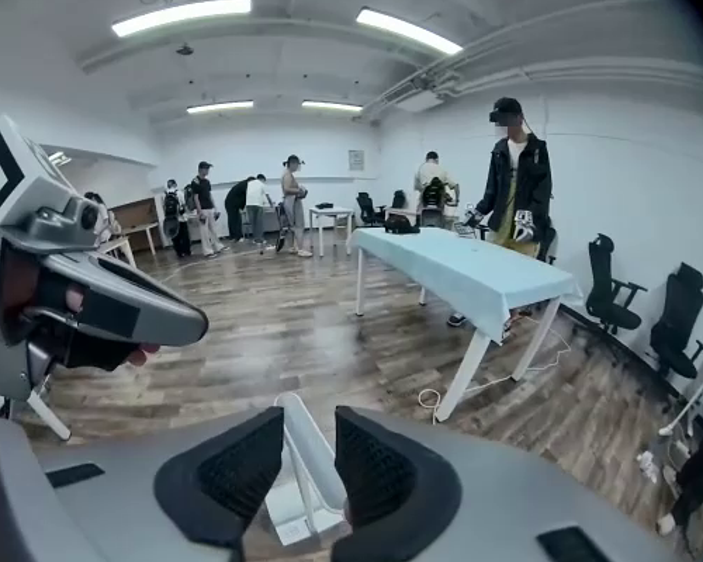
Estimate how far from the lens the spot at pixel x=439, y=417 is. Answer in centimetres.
96.6 centimetres

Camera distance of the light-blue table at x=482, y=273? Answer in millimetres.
818 millimetres

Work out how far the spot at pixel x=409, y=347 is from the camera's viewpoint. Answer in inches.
59.6 inches

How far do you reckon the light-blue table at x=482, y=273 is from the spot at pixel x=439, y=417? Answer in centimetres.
74.8 centimetres

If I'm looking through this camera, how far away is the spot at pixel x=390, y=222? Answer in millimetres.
1473 millimetres

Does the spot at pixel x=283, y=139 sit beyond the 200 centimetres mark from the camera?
yes

